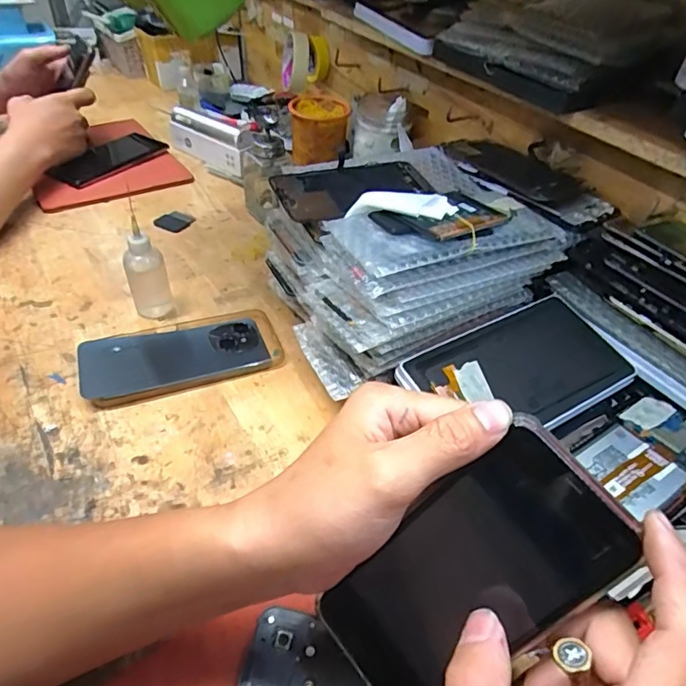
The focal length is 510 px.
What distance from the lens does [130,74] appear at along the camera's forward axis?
0.997 meters

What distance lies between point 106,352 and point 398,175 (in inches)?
12.21

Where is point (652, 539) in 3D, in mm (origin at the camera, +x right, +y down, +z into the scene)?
(120, 76, 197)

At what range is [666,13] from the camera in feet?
1.333

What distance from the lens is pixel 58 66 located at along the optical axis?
719mm

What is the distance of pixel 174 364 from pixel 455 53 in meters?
0.399

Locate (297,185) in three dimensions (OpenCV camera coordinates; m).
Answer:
(-0.039, -0.136, 0.440)

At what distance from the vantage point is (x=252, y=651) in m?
0.294

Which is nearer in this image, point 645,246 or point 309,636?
point 309,636

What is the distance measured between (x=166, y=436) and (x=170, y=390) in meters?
0.047

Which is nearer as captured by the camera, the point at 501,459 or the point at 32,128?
the point at 501,459

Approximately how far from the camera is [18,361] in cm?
45.0

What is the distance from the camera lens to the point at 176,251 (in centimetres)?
60.1

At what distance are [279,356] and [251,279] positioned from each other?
0.433ft

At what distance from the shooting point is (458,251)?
0.380 m

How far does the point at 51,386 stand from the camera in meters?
0.437

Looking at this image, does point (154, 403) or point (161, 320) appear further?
point (161, 320)

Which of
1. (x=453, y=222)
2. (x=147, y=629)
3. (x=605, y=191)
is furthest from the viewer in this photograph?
(x=605, y=191)

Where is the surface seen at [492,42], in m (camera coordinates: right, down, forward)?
(0.136, -0.272, 0.461)

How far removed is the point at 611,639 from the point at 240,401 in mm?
315

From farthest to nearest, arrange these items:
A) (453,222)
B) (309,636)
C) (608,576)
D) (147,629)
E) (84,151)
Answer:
1. (84,151)
2. (453,222)
3. (309,636)
4. (147,629)
5. (608,576)

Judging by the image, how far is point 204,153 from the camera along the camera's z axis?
75.3 cm

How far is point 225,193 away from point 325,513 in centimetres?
58.3
